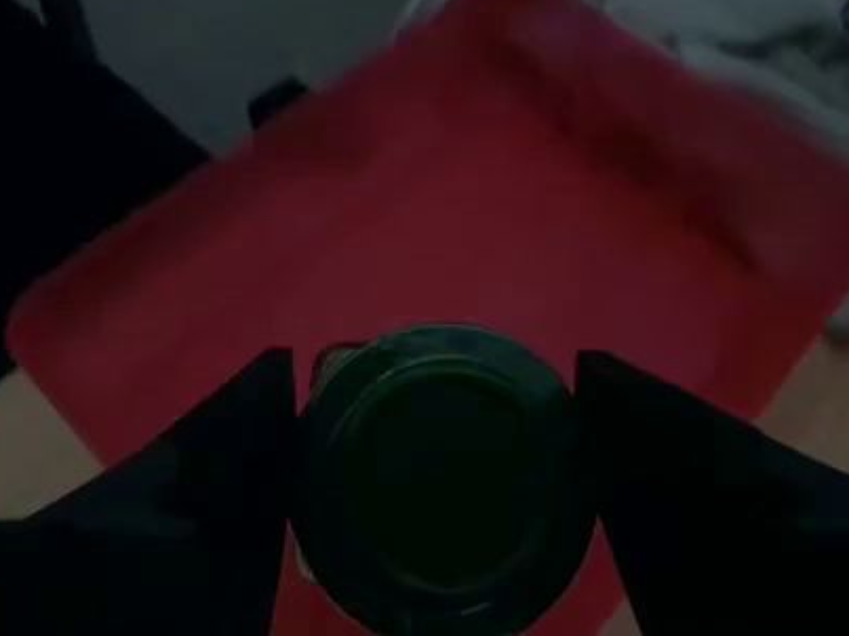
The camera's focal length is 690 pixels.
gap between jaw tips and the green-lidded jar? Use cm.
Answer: 1.8 cm
